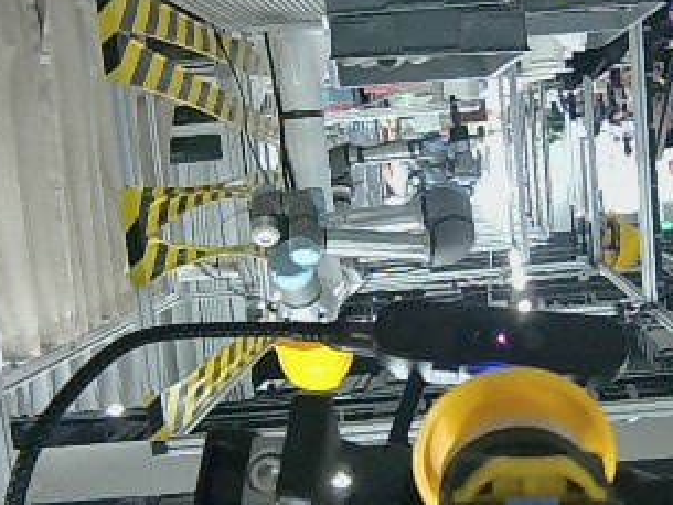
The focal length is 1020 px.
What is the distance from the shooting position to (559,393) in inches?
7.83

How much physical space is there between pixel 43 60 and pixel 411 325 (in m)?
3.076

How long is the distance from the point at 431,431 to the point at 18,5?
124.38 inches

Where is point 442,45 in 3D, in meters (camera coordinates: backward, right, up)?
(-2.100, 0.217, 0.424)

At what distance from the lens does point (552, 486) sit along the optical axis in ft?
0.567

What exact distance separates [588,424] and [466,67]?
2.178 m

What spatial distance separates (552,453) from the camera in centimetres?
17.8

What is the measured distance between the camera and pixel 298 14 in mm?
2903

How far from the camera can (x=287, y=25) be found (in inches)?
120.87

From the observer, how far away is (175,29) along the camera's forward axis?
7.698 feet

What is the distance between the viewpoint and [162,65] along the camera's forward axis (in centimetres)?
222.3

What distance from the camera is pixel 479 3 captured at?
207.2cm

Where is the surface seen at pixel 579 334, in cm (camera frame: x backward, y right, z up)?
(-34.1, 8.2, -2.8)

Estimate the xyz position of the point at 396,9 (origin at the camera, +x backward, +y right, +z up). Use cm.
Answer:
(-208.9, 12.2, 49.0)

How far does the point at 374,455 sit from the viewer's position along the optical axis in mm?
243

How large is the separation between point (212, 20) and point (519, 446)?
2.768m
